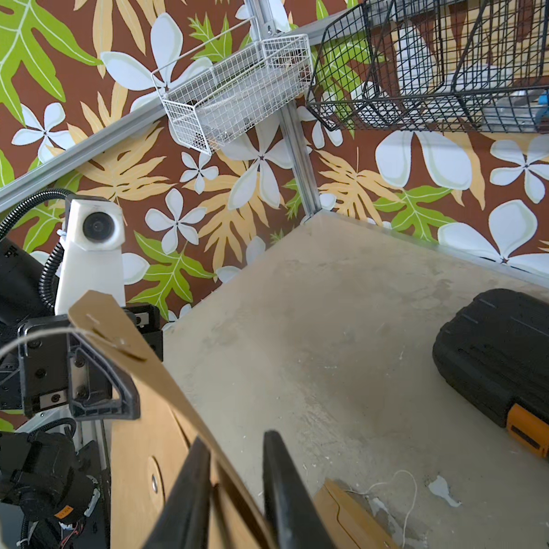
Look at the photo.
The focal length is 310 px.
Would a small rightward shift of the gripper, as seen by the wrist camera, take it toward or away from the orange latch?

toward

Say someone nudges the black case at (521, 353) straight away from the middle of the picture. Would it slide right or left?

right

